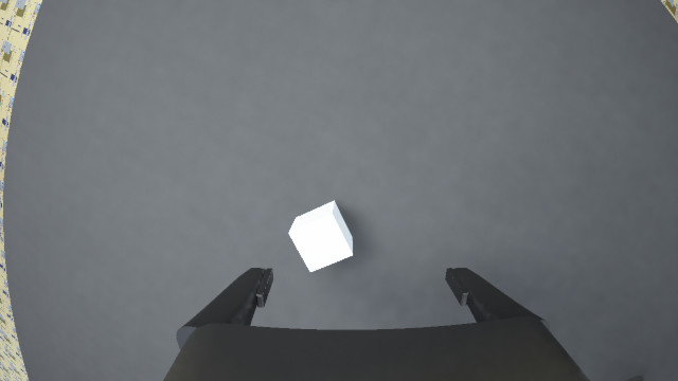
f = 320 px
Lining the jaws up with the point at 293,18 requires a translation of 3 cm to the left and 11 cm up.
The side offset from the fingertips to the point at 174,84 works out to 9 cm to the left.
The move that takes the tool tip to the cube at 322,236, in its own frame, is 2 cm to the left, 1 cm up and 2 cm forward.
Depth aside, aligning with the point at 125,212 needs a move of 13 cm to the left and 1 cm up.
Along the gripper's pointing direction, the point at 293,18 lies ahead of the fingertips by 5 cm.
